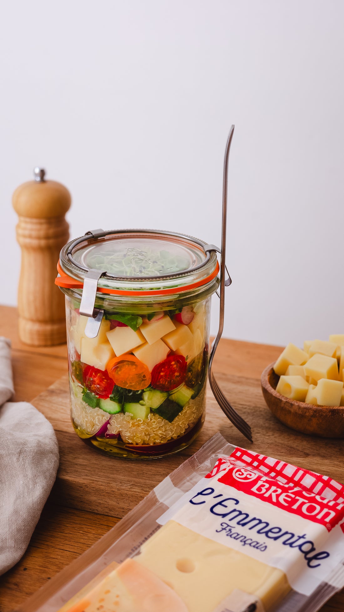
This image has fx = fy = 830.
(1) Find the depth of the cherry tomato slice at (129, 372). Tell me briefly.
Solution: 0.501 meters, roughly.
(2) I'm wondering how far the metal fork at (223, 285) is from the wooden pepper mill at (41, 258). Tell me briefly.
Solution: ~0.235 meters
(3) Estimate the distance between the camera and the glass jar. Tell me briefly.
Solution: Somewhere near 0.495 meters.
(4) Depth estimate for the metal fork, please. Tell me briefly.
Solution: Approximately 0.539 meters.
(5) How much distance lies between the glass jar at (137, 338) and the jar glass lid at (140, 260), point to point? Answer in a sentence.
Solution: They're about 0.060 meters apart.
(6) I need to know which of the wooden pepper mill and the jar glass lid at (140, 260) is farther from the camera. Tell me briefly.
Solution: Looks like the wooden pepper mill.
